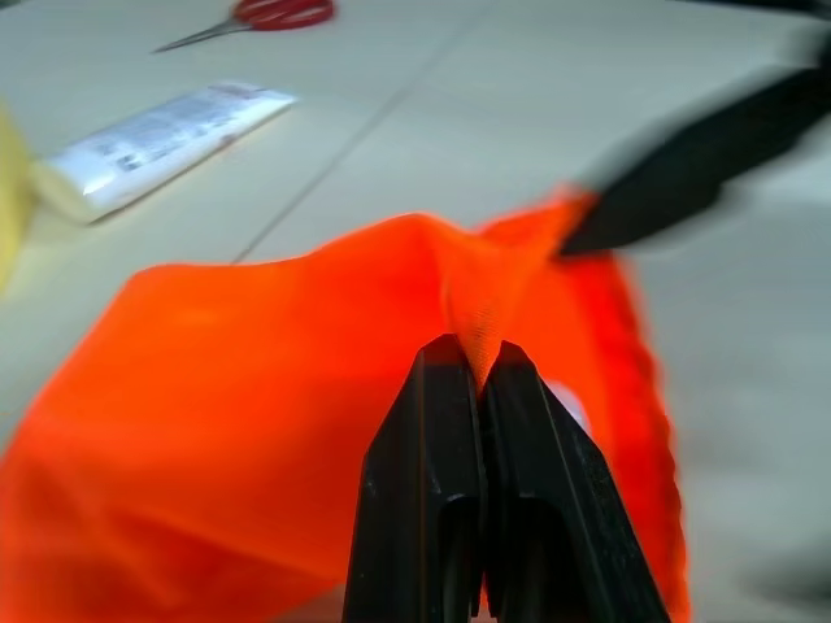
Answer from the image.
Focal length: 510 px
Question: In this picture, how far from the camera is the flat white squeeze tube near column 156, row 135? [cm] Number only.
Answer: 28.1

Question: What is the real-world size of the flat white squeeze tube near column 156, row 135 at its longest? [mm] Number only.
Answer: 158

